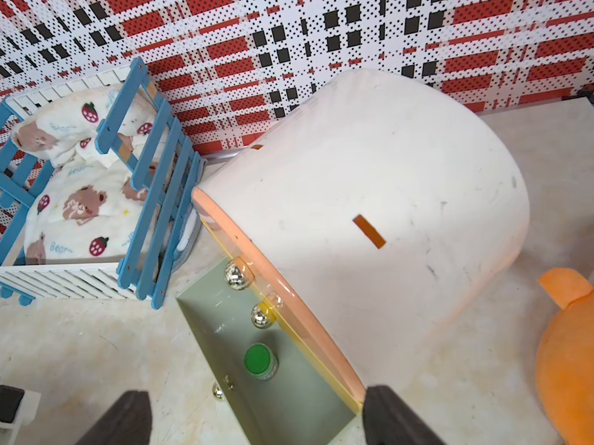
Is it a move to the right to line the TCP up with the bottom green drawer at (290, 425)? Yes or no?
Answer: Yes
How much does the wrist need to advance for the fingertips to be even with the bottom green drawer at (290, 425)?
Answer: Approximately 168 millimeters
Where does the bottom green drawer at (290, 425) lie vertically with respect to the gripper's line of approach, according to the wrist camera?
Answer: 255 millimeters down
